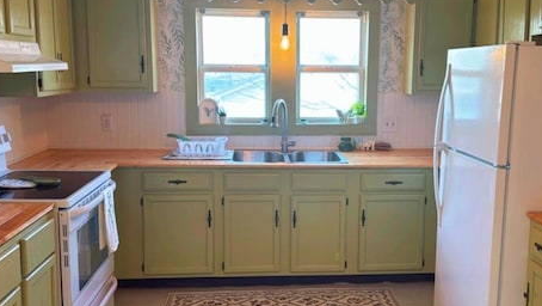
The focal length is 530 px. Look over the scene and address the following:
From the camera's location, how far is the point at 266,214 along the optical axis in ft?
12.3

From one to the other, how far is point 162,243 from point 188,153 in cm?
66

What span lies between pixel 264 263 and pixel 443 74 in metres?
1.94

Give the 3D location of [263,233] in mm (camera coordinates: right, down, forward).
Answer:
(-52, 566, 3776)

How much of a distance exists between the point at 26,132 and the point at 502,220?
3.17 meters

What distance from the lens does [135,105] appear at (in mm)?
4236

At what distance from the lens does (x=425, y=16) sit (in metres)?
3.87

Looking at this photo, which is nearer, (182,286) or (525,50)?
(525,50)

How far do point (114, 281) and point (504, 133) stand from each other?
2.48 metres

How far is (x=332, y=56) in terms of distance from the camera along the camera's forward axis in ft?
14.1

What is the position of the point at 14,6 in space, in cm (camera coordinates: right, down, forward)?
(-140, -81, 303)

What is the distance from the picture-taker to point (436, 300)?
321 centimetres

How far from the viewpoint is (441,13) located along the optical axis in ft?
12.7

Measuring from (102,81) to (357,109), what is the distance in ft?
6.38

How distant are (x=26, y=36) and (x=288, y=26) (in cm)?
184

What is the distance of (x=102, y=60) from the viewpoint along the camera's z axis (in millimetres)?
3912

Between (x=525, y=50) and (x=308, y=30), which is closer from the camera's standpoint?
(x=525, y=50)

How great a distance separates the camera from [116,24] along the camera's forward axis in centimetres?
388

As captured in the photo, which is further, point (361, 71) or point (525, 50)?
point (361, 71)

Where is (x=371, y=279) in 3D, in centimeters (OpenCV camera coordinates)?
(75, 93, 392)

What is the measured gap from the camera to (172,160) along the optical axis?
380cm
